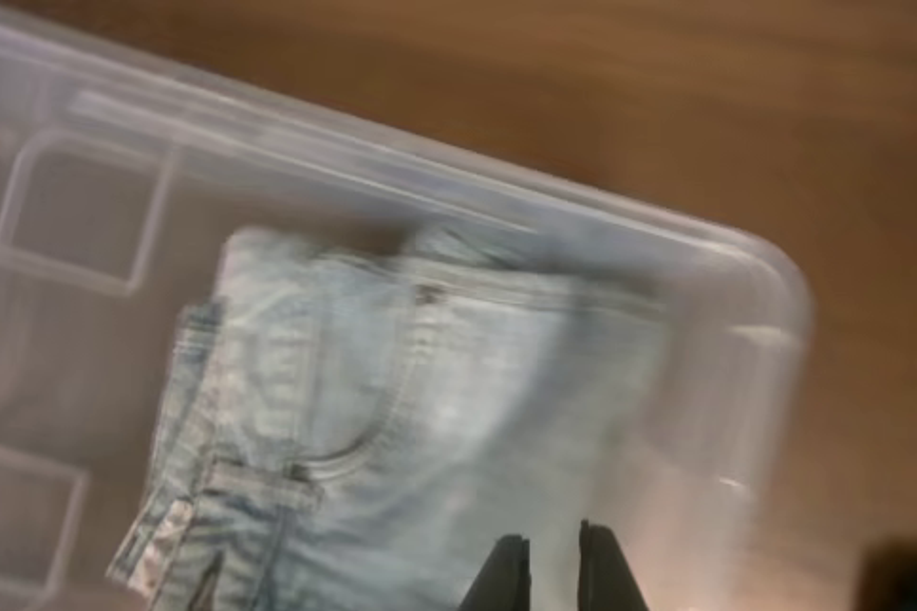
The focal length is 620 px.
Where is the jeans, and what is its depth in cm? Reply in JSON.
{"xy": [405, 395], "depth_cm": 29.7}
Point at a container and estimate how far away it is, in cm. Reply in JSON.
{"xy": [112, 154], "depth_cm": 33.4}
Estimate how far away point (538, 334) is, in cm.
31.2
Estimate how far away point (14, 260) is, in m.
0.335
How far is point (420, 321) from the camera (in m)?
0.296
